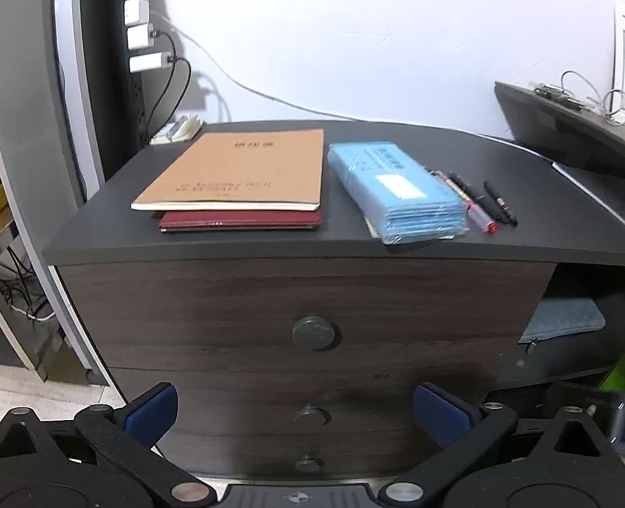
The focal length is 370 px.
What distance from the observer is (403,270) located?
0.357m

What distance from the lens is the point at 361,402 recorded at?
0.491 meters

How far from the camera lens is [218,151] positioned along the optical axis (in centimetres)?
47.3

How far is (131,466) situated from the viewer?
60 millimetres

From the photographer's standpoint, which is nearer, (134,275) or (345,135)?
(134,275)

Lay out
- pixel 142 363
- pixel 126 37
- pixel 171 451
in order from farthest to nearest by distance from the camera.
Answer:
pixel 171 451, pixel 126 37, pixel 142 363

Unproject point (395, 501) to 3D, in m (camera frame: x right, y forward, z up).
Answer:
(0.015, 0.053, -0.044)

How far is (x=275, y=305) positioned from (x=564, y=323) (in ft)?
1.798

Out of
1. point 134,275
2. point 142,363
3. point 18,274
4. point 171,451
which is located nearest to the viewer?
point 134,275

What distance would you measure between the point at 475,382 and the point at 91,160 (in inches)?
28.58

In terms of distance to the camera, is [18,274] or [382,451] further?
[18,274]

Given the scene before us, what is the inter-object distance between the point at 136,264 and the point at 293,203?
0.556 feet

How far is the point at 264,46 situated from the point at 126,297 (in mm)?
548

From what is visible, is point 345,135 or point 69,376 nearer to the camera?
point 345,135

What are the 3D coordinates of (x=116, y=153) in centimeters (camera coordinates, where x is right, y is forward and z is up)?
(-36.0, 59.3, 19.8)

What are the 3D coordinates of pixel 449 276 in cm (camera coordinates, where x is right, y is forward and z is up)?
(14.4, 36.4, -2.1)

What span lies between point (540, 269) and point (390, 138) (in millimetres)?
371

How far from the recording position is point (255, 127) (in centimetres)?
67.7

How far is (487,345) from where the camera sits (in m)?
0.435

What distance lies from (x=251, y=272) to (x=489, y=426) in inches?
11.54

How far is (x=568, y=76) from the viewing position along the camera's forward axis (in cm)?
64.1

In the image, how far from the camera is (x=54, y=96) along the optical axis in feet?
1.483

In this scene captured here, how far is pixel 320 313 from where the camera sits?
0.387 metres
